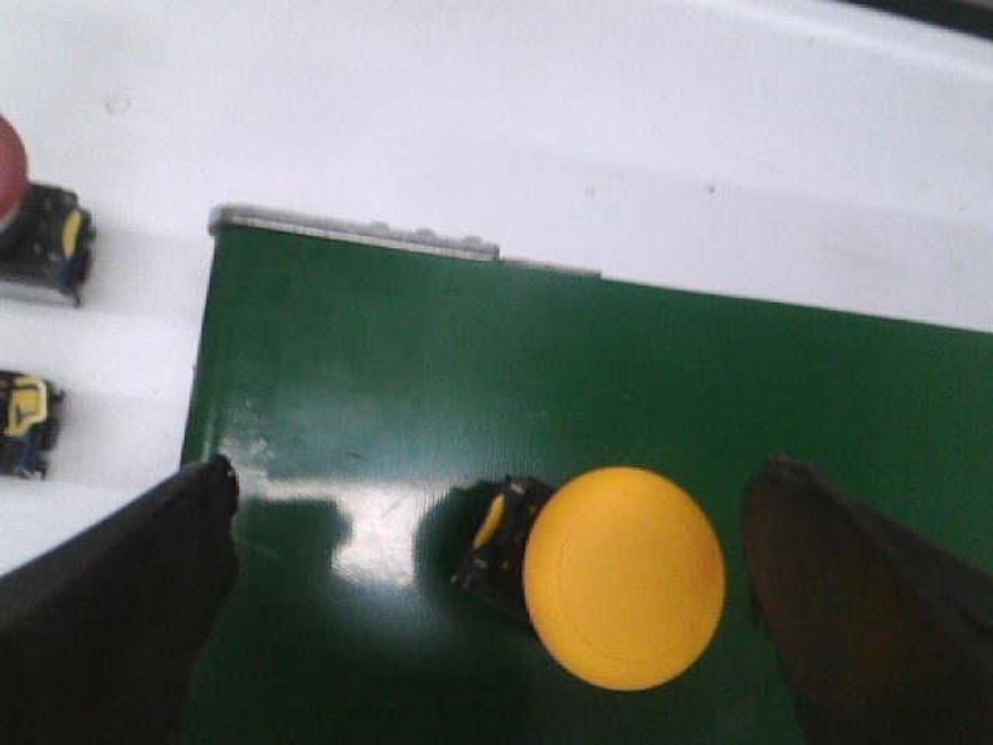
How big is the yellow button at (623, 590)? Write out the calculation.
Physical size ~ 3.8 cm
Opposite edges: (623, 467), (623, 689)
Size in pixels = 689 - 467 = 222 px
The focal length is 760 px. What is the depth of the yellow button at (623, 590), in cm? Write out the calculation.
Distance from the camera = focal length * physical size / size in pixels = 760 * 3.8 / 222 = 13.0 cm
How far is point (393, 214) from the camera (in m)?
0.293
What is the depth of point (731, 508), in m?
0.225
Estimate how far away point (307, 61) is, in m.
0.298
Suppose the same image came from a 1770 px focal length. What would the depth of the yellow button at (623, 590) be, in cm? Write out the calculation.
Distance from the camera = focal length * physical size / size in pixels = 1770 * 3.8 / 222 = 30.3 cm
